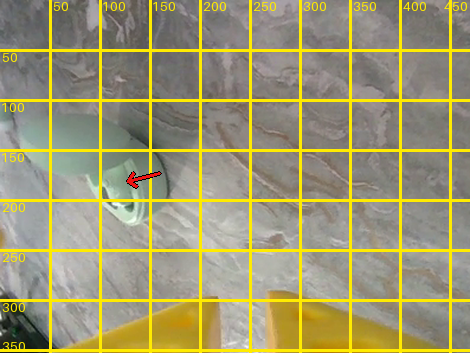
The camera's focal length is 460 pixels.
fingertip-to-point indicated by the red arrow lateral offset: Left: 0.051 metres
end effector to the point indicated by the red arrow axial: 0.115 metres
